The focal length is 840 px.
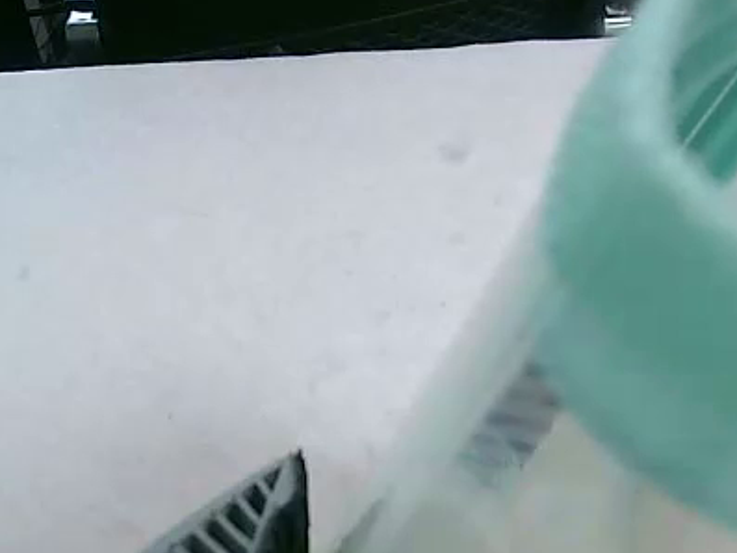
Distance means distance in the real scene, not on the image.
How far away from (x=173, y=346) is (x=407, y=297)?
0.092 metres

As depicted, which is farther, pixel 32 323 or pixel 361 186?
pixel 361 186

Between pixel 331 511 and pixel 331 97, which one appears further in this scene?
pixel 331 97

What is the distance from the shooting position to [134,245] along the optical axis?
13.75 inches

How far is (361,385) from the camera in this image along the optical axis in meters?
0.299

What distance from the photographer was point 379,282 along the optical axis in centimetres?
33.8

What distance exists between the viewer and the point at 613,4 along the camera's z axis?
0.785m

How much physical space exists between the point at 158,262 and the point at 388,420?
121 millimetres

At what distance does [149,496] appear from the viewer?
26.3cm

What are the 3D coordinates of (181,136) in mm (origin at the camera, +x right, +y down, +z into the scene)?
(-91, -68, 407)

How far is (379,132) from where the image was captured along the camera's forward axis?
0.414 meters

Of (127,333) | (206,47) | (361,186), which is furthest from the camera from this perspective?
(206,47)

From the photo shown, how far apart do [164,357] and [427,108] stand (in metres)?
0.201

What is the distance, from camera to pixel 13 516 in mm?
256

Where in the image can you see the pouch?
(635, 485)

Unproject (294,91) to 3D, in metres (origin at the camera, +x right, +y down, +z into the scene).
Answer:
(-0.039, -0.095, 0.439)

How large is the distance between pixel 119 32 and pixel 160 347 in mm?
471

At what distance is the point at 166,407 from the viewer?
0.289m
